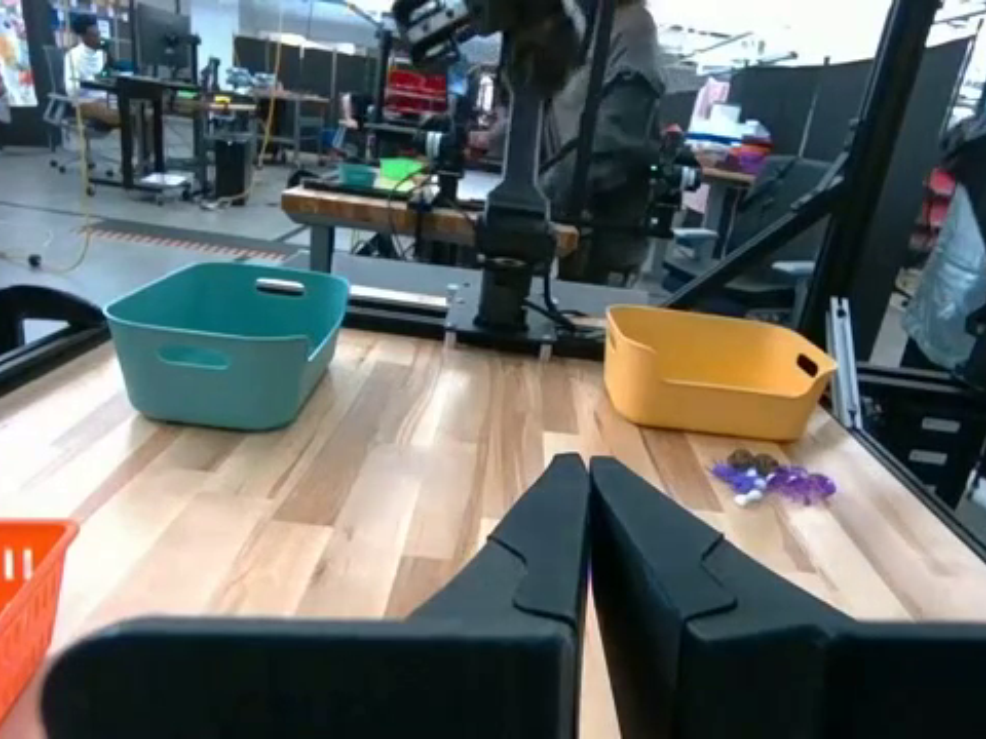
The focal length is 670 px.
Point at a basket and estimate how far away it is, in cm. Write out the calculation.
Location: (685, 393)
Edge pixels: (605, 361), (825, 387)
Span in the image = √((825 − 605)² + (387 − 361)²) = 222 px
True span ≈ 20.1 cm
Distance = focal length × true span / span in the image = 670 × 20.1 / 222 = 60.7 cm
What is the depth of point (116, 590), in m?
0.334
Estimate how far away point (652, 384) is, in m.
0.595
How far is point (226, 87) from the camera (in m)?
5.048
